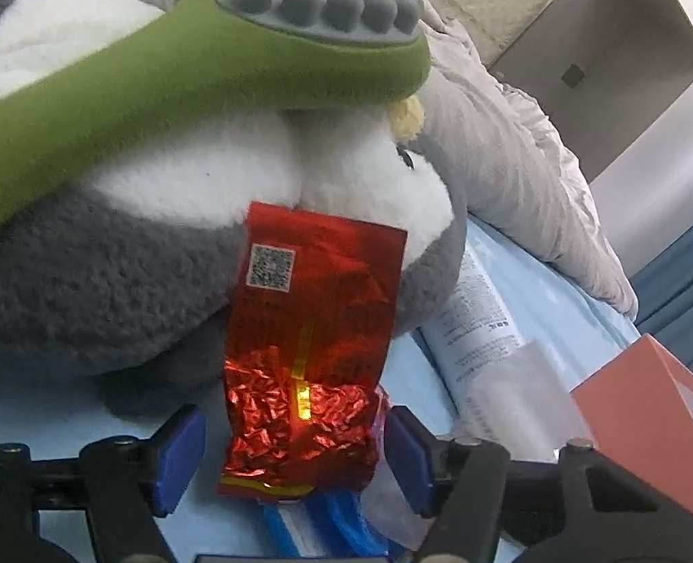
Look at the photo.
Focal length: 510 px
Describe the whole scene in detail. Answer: A shiny red foil packet with a QR code stands between the blue-padded fingers of a black gripper, above a light blue sheet. Behind it is a gray and white plush toy with a green-handled object with a gray end lying across it. A white tube with printed text, a translucent item and a salmon-pink box are on the right, with rumpled pale bedding and a gray wall beyond.
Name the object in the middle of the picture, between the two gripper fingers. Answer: A shiny red foil packet
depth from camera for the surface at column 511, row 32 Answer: Roughly 170.3 centimeters.
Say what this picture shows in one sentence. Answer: A black gripper with blue pads is positioned around a red foil packet on light blue fabric, in front of a gray and white plush toy and among other items.
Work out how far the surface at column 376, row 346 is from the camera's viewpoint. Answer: Roughly 15.7 centimeters.
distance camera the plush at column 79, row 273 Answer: Roughly 10.4 centimeters.
